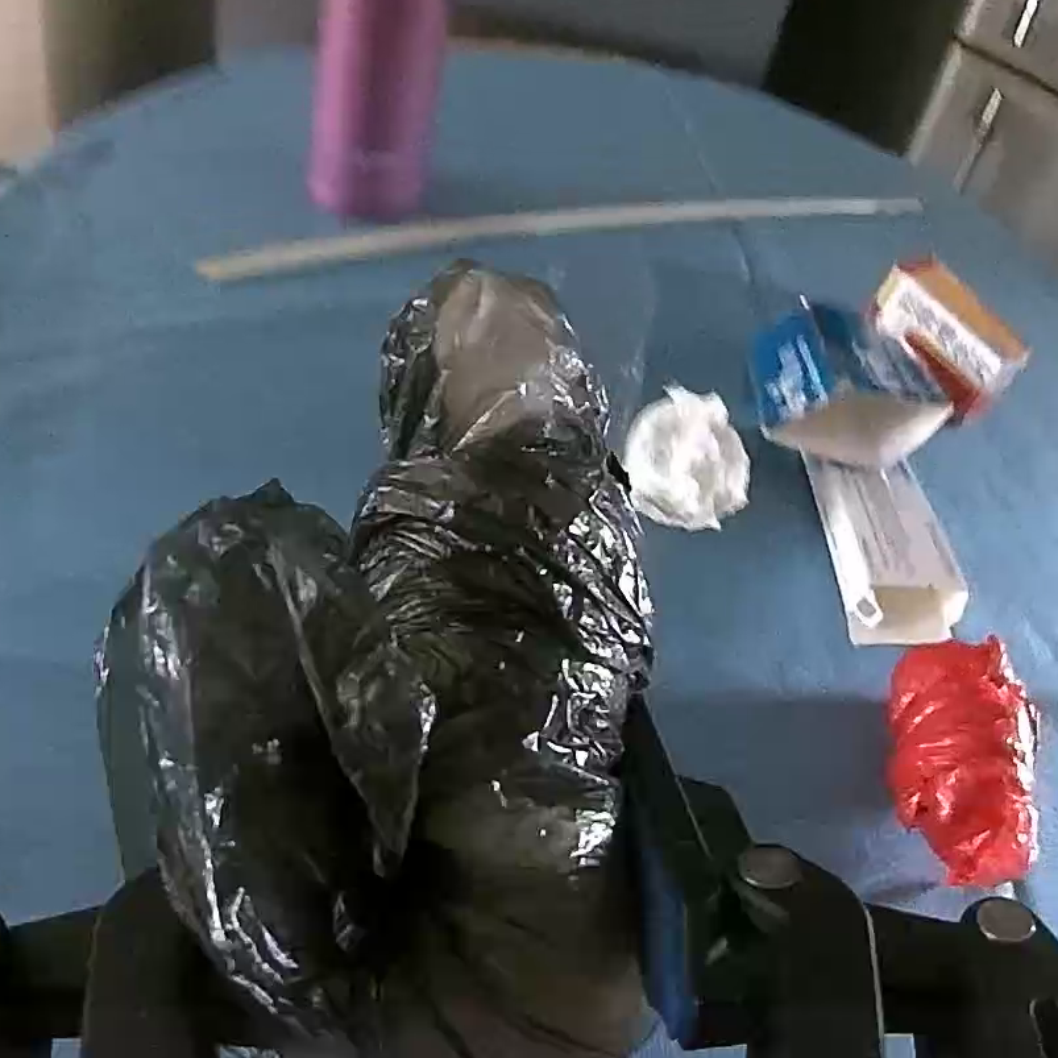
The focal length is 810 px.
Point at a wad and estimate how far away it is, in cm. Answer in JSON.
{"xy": [688, 453], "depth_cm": 26.8}
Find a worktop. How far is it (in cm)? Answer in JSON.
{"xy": [50, 340], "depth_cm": 29.9}
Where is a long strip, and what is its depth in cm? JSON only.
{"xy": [552, 228], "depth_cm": 41.1}
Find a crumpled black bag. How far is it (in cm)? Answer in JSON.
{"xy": [393, 735], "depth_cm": 7.2}
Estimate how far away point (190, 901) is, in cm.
6.1
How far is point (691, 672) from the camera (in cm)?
24.9
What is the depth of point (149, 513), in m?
0.254
